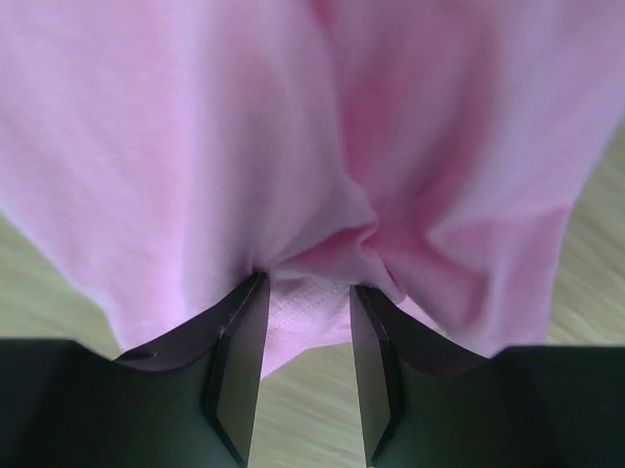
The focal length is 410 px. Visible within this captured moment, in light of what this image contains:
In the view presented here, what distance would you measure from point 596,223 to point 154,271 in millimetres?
158

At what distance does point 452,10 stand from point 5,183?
0.472 ft

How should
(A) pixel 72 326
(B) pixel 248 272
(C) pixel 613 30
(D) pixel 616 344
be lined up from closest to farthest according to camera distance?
(C) pixel 613 30, (B) pixel 248 272, (D) pixel 616 344, (A) pixel 72 326

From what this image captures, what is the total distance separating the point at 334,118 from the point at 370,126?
1.1 centimetres

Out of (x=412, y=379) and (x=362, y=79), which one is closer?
(x=412, y=379)

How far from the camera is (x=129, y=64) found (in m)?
0.110

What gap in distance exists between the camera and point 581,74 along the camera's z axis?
98mm

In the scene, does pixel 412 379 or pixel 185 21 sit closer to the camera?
pixel 412 379

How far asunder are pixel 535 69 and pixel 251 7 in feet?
0.226

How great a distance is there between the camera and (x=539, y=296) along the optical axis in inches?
5.94

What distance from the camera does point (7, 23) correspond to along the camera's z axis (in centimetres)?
10.5

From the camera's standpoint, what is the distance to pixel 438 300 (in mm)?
146

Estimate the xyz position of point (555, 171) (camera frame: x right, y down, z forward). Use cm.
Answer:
(7.0, -1.8, 11.7)

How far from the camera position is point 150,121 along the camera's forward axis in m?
0.121

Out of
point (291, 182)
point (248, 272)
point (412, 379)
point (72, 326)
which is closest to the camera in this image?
point (412, 379)

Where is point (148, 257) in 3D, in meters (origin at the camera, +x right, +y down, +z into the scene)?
(-0.063, 0.009, 0.158)

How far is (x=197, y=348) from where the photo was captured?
0.250 feet

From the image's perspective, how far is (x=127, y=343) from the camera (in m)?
0.184

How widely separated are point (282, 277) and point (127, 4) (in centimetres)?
9.4

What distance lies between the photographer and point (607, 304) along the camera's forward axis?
0.157 metres

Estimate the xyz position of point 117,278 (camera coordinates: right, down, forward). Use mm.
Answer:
(-78, 18, 163)

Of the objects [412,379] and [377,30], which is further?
[377,30]

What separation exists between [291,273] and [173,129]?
62 mm
